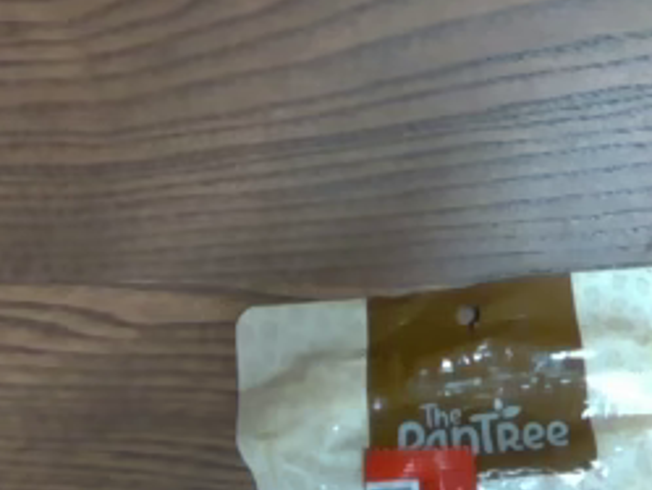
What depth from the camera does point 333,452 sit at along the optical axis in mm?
268

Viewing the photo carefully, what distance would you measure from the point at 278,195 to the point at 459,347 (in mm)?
79

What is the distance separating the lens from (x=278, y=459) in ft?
0.900

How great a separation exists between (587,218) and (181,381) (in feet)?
0.482

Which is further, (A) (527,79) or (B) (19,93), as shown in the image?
(B) (19,93)

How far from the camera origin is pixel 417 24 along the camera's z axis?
28.7cm

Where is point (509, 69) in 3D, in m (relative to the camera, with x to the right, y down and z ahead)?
(0.062, -0.059, 0.281)

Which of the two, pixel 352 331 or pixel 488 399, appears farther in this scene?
pixel 352 331

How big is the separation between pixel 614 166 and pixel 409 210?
71mm

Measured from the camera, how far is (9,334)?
0.309m

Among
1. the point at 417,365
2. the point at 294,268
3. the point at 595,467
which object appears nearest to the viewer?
the point at 595,467

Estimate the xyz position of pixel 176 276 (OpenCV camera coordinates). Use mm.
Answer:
(-48, 11, 300)

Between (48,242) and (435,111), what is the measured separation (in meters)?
0.137

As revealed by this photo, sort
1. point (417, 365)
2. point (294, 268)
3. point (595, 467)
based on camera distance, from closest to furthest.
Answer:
point (595, 467), point (417, 365), point (294, 268)

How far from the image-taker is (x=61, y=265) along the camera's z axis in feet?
1.006

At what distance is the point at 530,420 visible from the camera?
259 millimetres

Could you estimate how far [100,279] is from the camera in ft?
0.998

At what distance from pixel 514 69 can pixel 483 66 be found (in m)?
0.011

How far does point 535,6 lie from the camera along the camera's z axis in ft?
0.919

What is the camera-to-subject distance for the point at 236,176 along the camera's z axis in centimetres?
29.7

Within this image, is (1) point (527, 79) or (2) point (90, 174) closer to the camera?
(1) point (527, 79)

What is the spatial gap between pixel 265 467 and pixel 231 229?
7.9 cm

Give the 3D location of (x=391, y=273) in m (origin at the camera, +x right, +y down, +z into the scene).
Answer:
(0.023, 0.010, 0.288)
